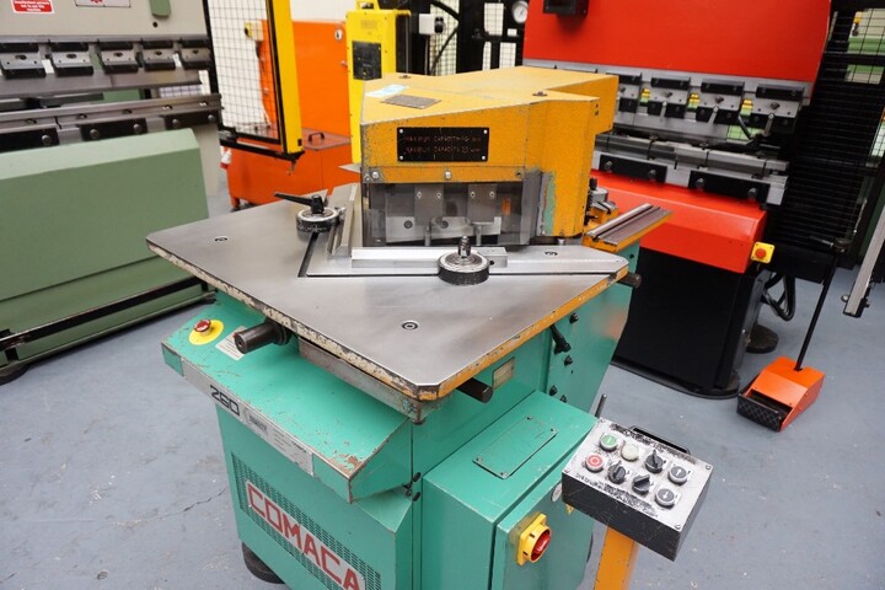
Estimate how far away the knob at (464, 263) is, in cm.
112.8
